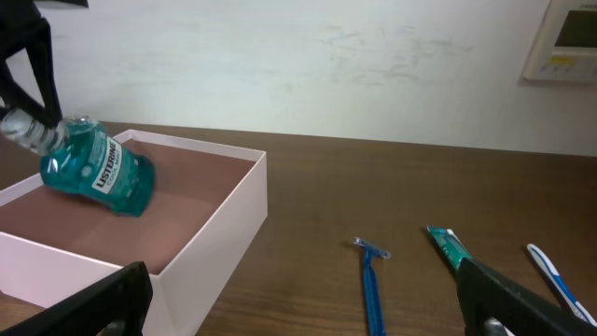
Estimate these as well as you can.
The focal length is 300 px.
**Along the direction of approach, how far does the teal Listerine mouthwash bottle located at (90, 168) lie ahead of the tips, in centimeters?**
18.5 cm

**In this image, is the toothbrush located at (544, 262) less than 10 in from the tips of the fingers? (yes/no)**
no

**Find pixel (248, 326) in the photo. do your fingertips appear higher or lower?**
higher

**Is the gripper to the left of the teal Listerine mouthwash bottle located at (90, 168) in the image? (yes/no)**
no

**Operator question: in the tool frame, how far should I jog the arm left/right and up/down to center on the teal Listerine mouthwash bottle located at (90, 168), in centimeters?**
19.6 cm left and 4.8 cm down

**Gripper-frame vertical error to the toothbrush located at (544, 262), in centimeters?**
15.7 cm down

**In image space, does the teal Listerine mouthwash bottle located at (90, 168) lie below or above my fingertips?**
above

